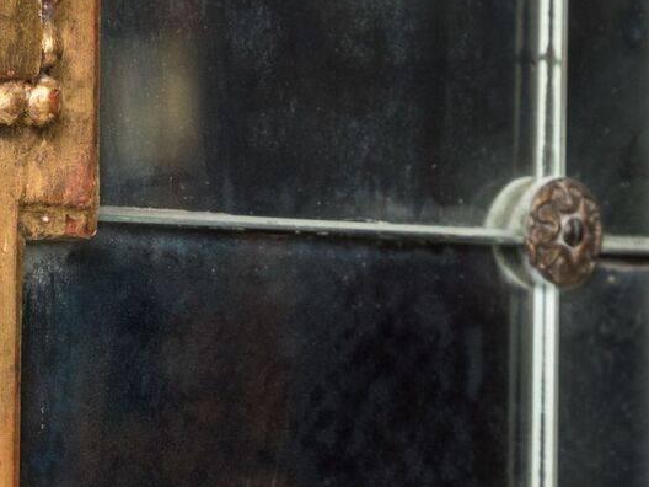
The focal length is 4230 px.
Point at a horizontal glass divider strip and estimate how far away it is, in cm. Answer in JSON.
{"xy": [302, 228], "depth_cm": 129.4}
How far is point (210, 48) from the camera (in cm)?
127.5
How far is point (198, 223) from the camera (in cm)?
127.1
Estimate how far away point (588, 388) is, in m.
1.36
